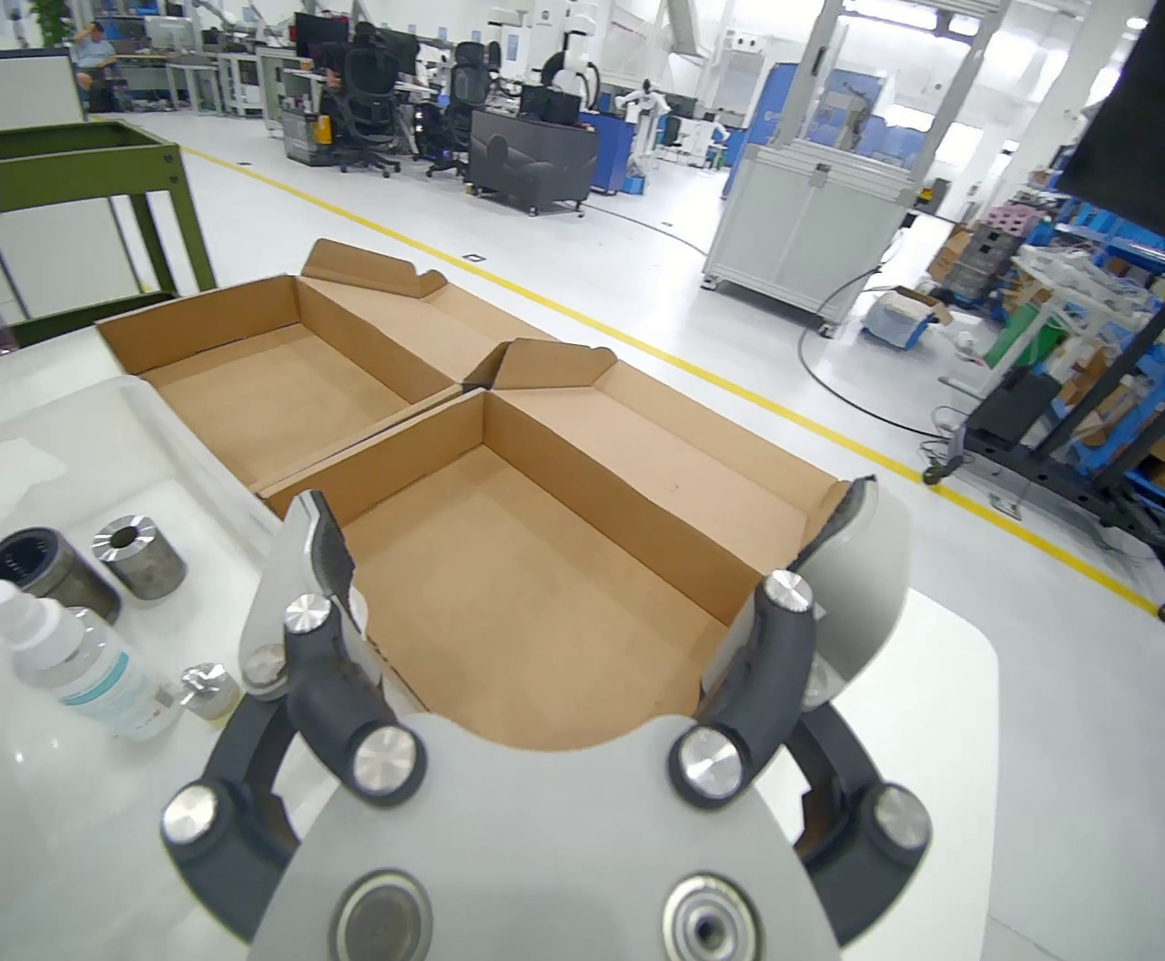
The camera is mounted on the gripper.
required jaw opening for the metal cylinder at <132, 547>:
1.6 inches.
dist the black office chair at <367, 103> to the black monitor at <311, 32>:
32.2 inches.
